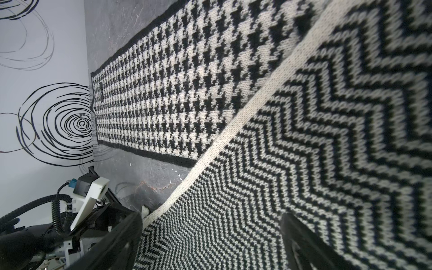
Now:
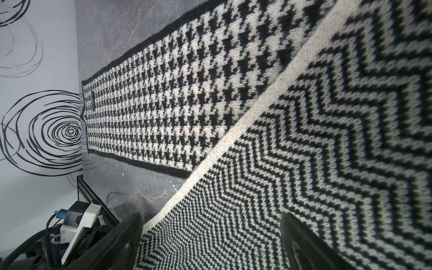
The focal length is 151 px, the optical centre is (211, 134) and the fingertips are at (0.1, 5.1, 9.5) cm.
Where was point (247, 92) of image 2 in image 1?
[258, 70]
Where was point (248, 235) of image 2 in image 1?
[257, 227]
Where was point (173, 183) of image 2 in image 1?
[179, 173]
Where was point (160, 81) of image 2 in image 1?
[165, 65]
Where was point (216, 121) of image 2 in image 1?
[223, 105]
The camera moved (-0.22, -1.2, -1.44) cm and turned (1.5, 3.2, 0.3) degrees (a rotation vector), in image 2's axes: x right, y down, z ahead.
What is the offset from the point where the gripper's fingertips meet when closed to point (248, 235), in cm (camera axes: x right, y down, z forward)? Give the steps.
In image 1: (257, 227)
Lens distortion: small
With the camera's turn undone = (257, 227) rotated by (-1.5, -3.2, -0.3) degrees = (249, 231)
Shift in y = 231 − 235 = -4 px, too small to triangulate
Depth ≈ 17.8 cm
Right of the camera ≈ 4.4 cm
Down from the camera ≈ 11.0 cm
From the fingertips = (right, down, depth) − fingertips = (4.4, 11.0, 17.8) − (0.1, 5.1, 9.5) = (4.3, 5.9, 8.3) cm
Between the fingers? no
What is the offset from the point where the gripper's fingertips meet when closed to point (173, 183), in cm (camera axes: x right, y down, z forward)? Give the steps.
In image 1: (179, 173)
Lens distortion: small
With the camera's turn undone = (179, 173) rotated by (-1.5, -3.2, -0.3) degrees = (170, 178)
Shift in y = 178 − 183 = -5 px, too small to triangulate
Depth ≈ 25.6 cm
Right of the camera ≈ -6.5 cm
Down from the camera ≈ 7.8 cm
From the fingertips = (right, down, depth) − fingertips = (-6.5, 7.8, 25.6) − (0.1, 5.1, 9.5) = (-6.6, 2.7, 16.1) cm
Between the fingers? no
